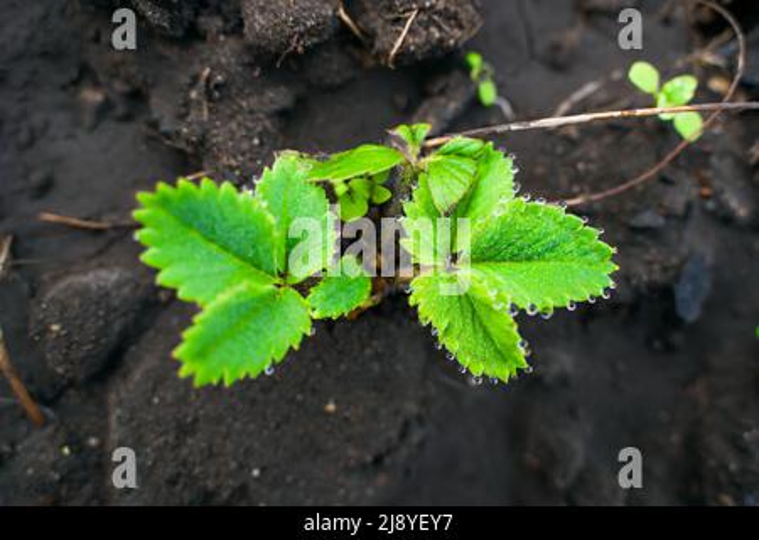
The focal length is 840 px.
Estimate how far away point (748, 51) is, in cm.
21.9
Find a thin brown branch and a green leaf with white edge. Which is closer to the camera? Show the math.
Thin brown branch: at (83, 223), depth ~ 19.7 cm
Green leaf with white edge: at (538, 257), depth ~ 15.9 cm
Depths: 15.9 < 19.7
Closer to the camera: green leaf with white edge
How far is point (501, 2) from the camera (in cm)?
21.6
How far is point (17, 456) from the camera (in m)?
0.194
